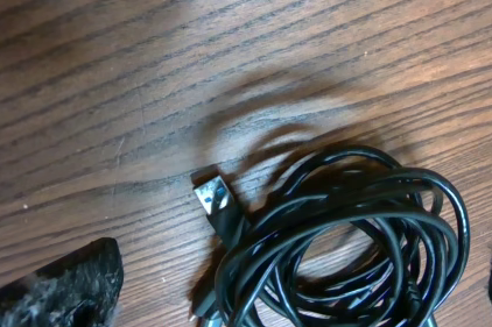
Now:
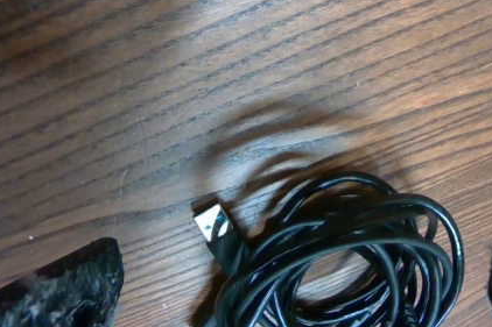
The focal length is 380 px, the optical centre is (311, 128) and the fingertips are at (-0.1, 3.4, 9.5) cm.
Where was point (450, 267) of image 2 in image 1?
[456, 243]
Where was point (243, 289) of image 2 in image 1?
[243, 262]
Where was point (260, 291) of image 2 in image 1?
[261, 264]
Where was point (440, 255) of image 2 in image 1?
[445, 230]
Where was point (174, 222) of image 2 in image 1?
[173, 194]
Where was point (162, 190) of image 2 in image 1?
[161, 160]
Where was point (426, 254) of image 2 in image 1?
[431, 229]
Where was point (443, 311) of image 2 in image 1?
[448, 287]
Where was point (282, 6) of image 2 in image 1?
out of view
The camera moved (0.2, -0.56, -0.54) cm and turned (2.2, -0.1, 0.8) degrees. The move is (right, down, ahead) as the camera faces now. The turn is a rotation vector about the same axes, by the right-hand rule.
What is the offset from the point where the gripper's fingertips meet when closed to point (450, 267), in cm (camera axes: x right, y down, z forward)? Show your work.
In image 1: (456, 243)
Lens distortion: small
Without the rotation = (456, 243) rotated by (-2.2, 0.1, -0.8) degrees = (460, 257)
Parallax in x = 460 - 450 = 10 px
Pixels from centre = 460 - 311 = 149 px
Depth = (focal length * move right - pixels from centre * move ahead) / parallax = (380 * 0.2 - 149 * (-0.54)) / 10 = (76 - (-80.46)) / 10 = 156.46 / 10 = 15.6 cm
Right of the camera = (x - centre x) * depth / focal length = (450 - 311) * 15.6 / 380 = 5.7 cm
Down from the camera = (y - centre y) * depth / focal length = (267 - 128) * 15.6 / 380 = 5.7 cm
From the fingertips = (right, down, depth) - fingertips = (5.7, 5.7, 15.6) - (-0.1, 3.4, 9.5) = (5.8, 2.3, 6.1) cm
Between the fingers? no
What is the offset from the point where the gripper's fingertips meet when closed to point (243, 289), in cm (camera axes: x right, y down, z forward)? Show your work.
In image 1: (243, 262)
Lens distortion: small
Without the rotation = (243, 262) rotated by (-2.2, 0.1, -0.8) degrees = (245, 280)
Parallax in y = 280 - 289 = -9 px, too small to triangulate
Depth: about 12.6 cm
Right of the camera = (x - centre x) * depth / focal length = (243 - 311) * 12.6 / 380 = -2.3 cm
Down from the camera = (y - centre y) * depth / focal length = (289 - 128) * 12.6 / 380 = 5.3 cm
From the fingertips = (right, down, depth) - fingertips = (-2.3, 5.3, 12.6) - (-0.1, 3.4, 9.5) = (-2.2, 1.9, 3.1) cm
Between the fingers? no
